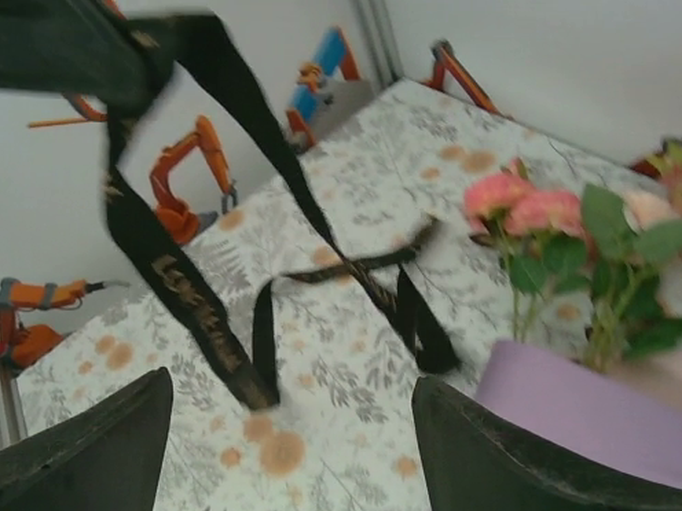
Prompt: Which is nearer to the fingers' tips: the purple sheet @ (613,425) or the black ribbon @ (191,40)? Tell me briefly.
Response: That would be the black ribbon.

